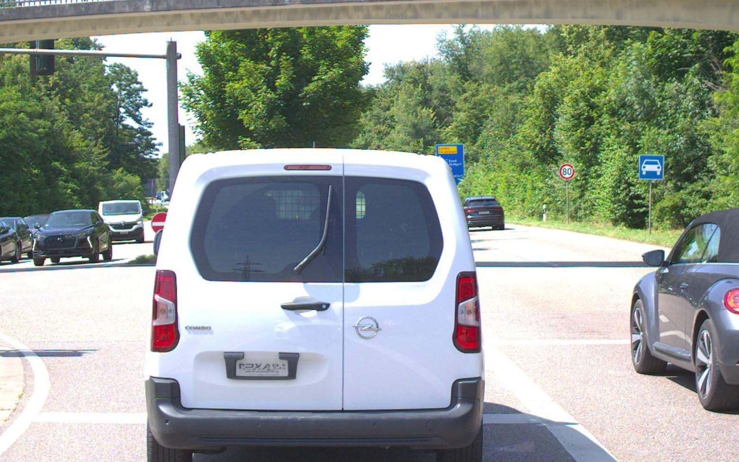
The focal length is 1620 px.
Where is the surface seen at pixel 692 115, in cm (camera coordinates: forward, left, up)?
(5710, -1142, 404)

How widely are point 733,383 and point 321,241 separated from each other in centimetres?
350

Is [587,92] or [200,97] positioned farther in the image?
[587,92]

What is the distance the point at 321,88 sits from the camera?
4727cm

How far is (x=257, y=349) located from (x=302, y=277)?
1.36 ft

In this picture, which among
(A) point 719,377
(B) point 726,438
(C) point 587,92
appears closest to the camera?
(B) point 726,438

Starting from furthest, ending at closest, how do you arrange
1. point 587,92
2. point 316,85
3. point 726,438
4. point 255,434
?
point 587,92
point 316,85
point 726,438
point 255,434

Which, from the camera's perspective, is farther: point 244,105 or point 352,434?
point 244,105

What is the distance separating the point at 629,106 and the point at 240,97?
1931cm

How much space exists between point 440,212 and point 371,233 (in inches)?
14.8

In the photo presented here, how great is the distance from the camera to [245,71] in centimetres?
5048

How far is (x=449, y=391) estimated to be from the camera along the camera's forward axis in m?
8.00

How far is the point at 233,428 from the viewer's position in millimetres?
7976

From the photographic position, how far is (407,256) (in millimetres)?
8189

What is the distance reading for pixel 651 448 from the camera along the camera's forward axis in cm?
1014

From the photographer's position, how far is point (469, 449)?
313 inches

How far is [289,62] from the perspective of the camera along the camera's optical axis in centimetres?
4828

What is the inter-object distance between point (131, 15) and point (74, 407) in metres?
28.3

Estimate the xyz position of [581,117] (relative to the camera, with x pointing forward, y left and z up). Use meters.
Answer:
(71.98, -9.43, 5.04)

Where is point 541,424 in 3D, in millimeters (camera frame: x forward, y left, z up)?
(11094, -1176, -1317)

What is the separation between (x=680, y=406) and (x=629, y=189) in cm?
5468

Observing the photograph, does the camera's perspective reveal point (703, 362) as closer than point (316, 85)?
Yes

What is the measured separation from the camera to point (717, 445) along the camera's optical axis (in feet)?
33.3
